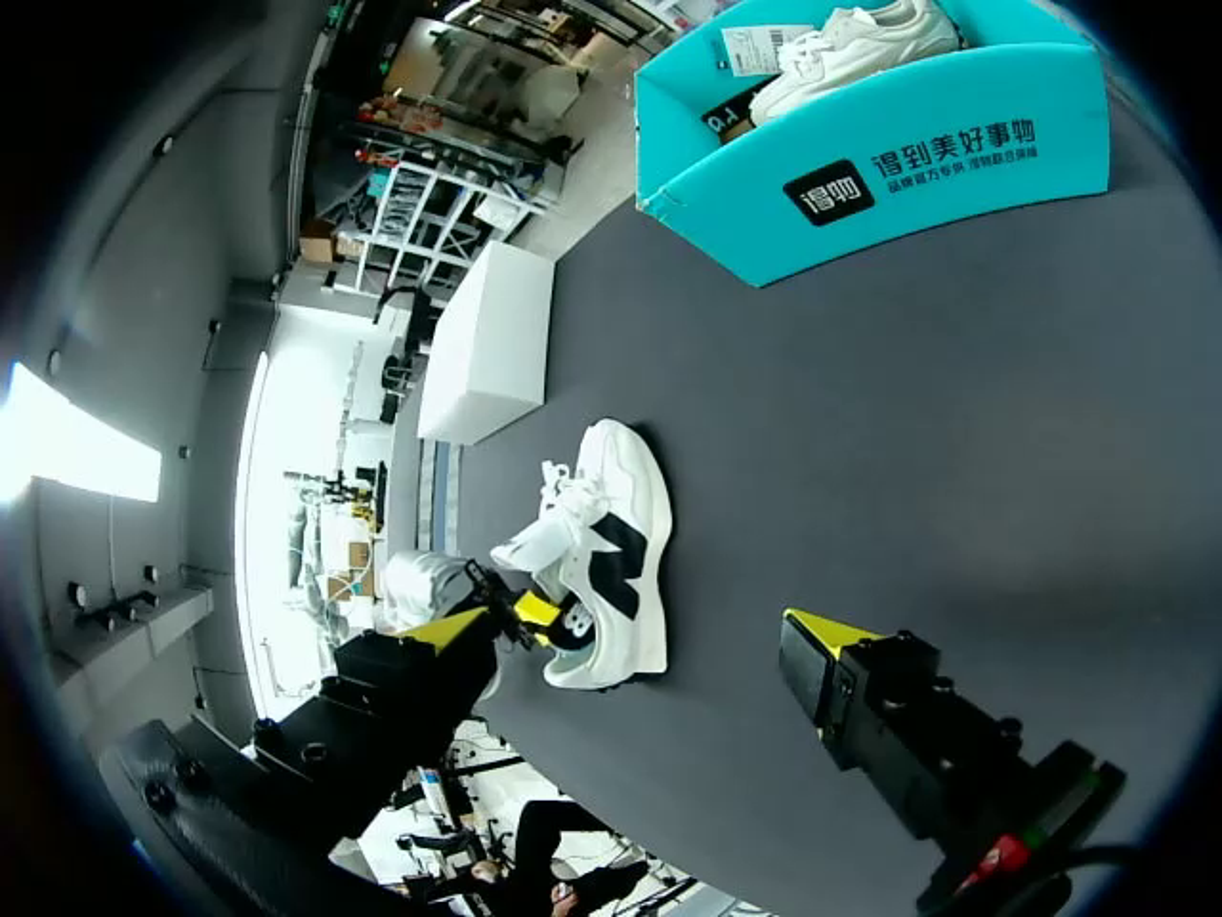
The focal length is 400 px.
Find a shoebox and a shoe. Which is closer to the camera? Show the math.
Shoebox: at (774, 180), depth ≈ 21.4 cm
Shoe: at (596, 543), depth ≈ 38.1 cm
Depths: 21.4 < 38.1
Answer: shoebox
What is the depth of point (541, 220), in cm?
290.3
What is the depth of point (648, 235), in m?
0.50
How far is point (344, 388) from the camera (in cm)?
347.9
